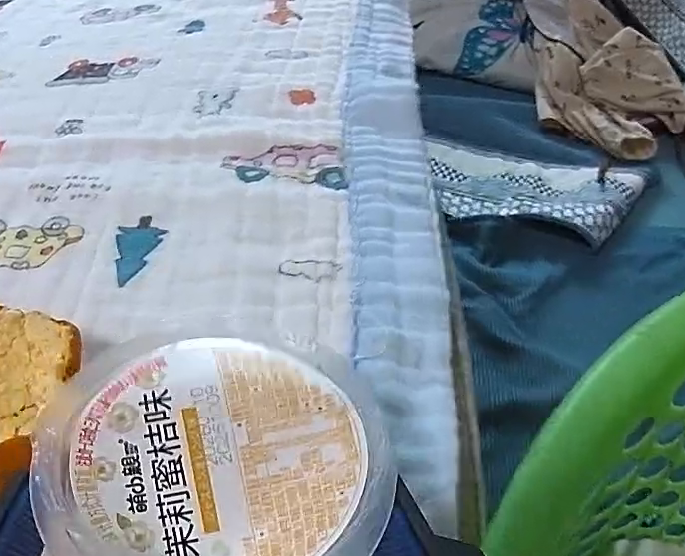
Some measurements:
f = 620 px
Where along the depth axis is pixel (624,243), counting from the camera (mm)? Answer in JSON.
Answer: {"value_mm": 657}
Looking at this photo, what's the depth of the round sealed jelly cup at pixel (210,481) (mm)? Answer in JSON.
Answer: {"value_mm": 108}
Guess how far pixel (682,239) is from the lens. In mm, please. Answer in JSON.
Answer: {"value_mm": 669}
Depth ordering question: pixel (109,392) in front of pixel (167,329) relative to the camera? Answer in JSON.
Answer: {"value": true}
